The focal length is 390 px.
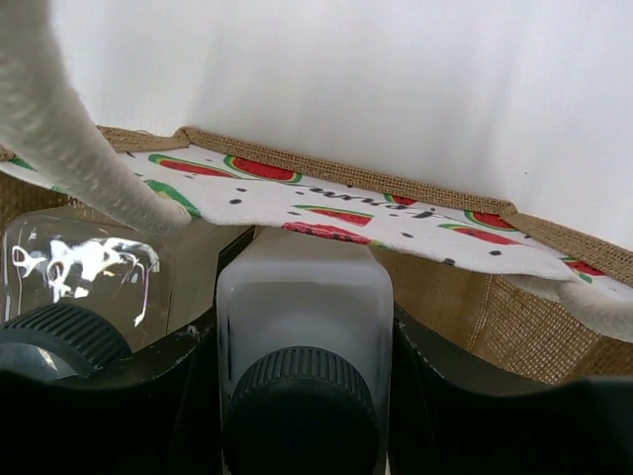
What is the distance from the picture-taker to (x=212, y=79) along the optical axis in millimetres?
240

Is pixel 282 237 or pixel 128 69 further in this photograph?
pixel 128 69

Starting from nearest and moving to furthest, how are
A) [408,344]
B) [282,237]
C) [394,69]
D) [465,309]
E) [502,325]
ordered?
[408,344] < [282,237] < [502,325] < [394,69] < [465,309]

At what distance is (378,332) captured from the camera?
99mm

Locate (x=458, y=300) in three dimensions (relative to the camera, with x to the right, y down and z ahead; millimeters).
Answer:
(97, 40, 263)

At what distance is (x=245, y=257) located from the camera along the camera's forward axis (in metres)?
0.101

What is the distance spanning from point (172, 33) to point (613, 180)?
29.4 cm

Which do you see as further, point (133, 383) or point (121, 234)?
point (121, 234)

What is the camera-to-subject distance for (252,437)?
0.263 ft

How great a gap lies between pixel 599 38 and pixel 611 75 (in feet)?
0.077

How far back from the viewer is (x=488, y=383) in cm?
6.5

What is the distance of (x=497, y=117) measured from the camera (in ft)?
0.790

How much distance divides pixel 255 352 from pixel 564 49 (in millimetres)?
258

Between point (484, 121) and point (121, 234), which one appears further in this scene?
point (484, 121)

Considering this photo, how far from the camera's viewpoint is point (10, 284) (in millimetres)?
102

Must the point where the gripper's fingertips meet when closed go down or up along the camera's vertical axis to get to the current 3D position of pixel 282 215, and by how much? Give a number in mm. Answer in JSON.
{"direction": "up", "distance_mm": 27}

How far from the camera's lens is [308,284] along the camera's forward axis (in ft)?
0.317

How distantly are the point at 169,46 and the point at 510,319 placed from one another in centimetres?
25.1

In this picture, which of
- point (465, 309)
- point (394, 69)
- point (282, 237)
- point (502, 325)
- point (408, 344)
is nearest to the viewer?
point (408, 344)

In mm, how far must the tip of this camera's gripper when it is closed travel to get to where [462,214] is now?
134

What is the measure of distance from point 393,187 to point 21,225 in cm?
19.6

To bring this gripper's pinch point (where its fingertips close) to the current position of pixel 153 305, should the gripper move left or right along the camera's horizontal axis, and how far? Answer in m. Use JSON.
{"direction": "left", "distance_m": 0.040}

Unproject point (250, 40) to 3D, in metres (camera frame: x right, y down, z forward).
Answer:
(-0.040, -0.123, 0.235)

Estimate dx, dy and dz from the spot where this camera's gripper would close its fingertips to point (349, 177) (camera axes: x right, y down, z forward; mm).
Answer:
(25, -60, 99)

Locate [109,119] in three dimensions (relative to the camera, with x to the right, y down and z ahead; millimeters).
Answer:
(-133, -78, 246)

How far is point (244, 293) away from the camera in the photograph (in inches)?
3.78

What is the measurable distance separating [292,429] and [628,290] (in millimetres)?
127
